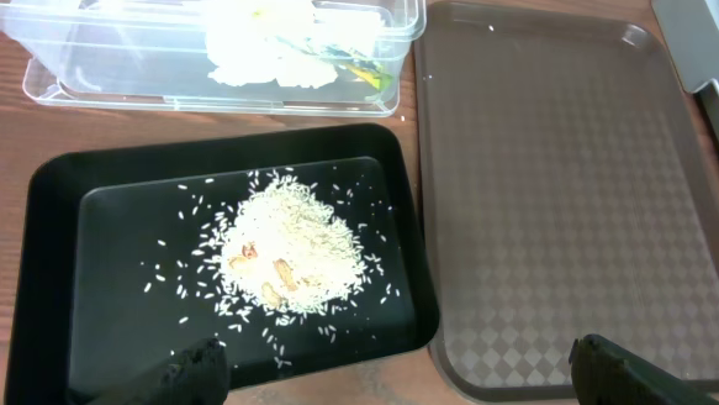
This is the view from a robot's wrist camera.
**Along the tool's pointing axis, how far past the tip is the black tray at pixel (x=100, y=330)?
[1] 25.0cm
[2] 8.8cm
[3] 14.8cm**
3

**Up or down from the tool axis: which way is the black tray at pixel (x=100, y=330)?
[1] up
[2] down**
2

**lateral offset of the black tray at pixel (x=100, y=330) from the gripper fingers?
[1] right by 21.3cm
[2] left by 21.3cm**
2

